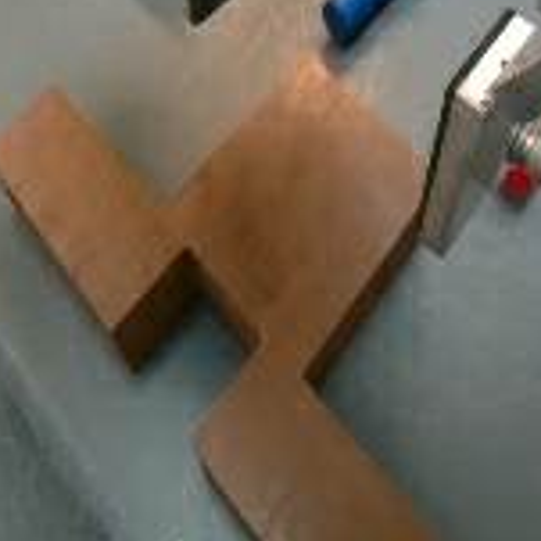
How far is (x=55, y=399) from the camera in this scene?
19.1 cm

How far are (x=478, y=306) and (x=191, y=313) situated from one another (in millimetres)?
102

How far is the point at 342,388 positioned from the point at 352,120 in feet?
0.23

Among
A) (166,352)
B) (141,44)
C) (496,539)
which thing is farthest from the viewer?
(141,44)

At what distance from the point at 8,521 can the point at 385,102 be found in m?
0.17

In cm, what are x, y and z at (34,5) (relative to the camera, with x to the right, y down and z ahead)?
(-11.0, -9.2, 25.4)

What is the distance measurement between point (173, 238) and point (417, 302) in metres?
0.09

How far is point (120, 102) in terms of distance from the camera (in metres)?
0.23

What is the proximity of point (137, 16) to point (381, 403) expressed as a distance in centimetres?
16.7

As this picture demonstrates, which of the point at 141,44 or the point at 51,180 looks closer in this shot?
the point at 51,180

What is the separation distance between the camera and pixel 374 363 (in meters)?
0.19

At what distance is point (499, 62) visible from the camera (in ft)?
0.36

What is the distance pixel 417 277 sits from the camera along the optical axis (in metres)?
0.20

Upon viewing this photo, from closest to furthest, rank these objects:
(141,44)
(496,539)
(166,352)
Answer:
(496,539) < (166,352) < (141,44)

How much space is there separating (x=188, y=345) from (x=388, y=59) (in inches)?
4.96

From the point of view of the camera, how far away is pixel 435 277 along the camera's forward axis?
202 millimetres

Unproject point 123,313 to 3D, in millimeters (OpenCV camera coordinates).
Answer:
(-43, 9, 168)

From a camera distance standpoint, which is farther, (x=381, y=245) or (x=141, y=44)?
(x=141, y=44)

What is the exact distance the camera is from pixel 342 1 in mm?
227

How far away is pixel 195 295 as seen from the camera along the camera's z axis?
0.654 feet

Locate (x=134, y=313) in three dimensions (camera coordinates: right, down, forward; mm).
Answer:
(-41, 10, 172)

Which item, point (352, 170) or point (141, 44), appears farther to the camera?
point (141, 44)

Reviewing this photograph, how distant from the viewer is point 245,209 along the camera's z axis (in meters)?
0.18
